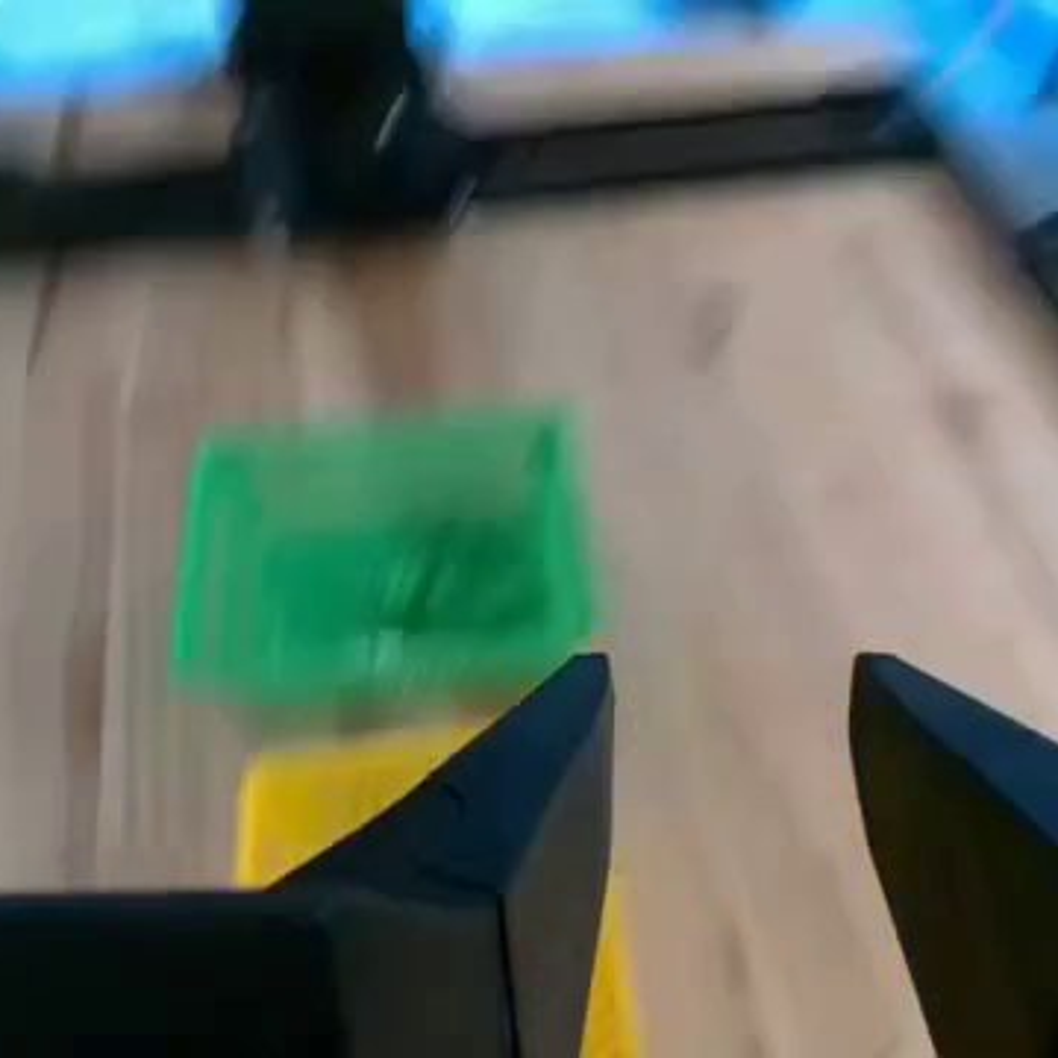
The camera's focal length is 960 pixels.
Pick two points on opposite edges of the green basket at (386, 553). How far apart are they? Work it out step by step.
True span ~ 15.1 cm
Opposite edges: (182, 571), (586, 541)
Apparent span = sqrt((586 - 182)**2 + (571 - 541)**2) = 405 px
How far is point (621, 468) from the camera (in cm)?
46.3
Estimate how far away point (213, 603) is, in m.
0.36
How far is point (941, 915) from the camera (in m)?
0.08
